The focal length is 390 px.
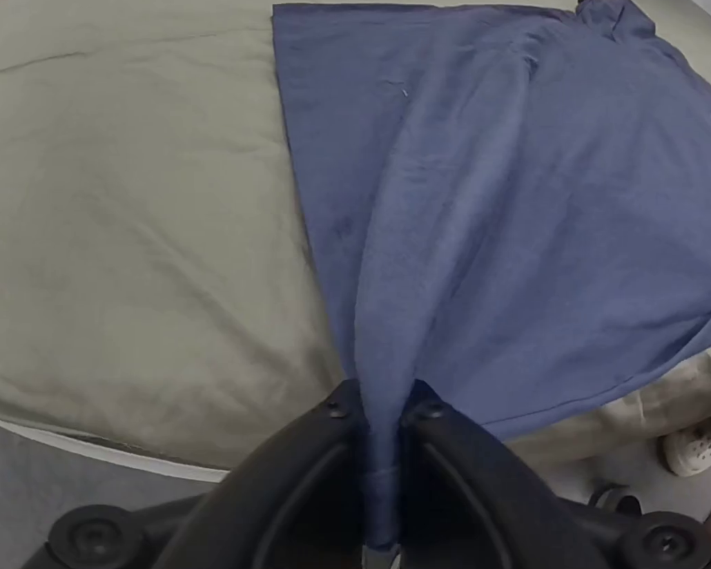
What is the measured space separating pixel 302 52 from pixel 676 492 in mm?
938

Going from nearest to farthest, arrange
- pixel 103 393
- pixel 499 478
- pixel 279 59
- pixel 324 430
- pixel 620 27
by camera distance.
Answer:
pixel 499 478, pixel 324 430, pixel 103 393, pixel 279 59, pixel 620 27

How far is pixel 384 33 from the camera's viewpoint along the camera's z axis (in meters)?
0.343

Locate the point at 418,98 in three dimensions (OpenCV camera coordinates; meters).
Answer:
(0.050, -0.147, 0.285)

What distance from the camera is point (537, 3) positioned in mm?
439

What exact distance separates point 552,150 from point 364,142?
0.145m

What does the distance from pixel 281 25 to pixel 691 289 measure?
0.446 meters

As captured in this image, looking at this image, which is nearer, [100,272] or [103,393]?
[103,393]

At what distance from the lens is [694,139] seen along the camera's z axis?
0.288 meters

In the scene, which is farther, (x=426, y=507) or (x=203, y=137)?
(x=203, y=137)

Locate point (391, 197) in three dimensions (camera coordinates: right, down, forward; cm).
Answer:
(2.1, -5.0, 22.1)

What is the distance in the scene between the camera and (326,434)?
0.295 ft

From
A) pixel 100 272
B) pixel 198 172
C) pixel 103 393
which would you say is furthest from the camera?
pixel 198 172

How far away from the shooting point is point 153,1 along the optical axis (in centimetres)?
37.8

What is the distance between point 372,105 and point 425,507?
28.1cm

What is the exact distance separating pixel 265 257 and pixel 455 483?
0.180 meters

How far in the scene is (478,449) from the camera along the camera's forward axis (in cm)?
8.0

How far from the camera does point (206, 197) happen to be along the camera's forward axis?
0.245m

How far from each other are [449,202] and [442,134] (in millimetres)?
65

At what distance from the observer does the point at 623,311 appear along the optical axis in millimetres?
206

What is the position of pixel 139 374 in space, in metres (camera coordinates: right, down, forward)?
(-0.118, 0.053, 0.196)

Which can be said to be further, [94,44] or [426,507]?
[94,44]

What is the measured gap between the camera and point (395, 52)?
0.325m
